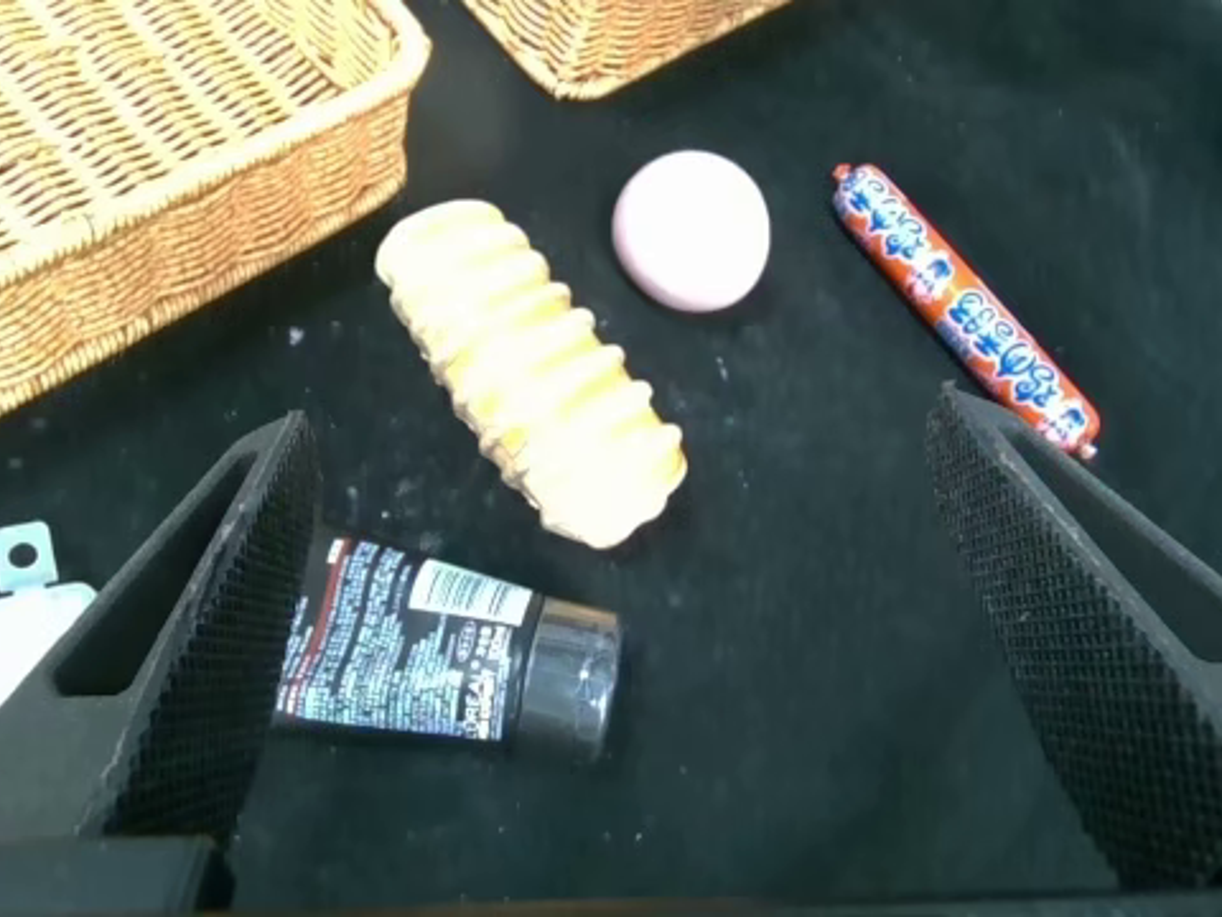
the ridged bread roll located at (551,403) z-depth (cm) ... 28.9
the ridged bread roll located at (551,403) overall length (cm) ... 14.4
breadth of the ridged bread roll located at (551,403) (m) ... 0.061
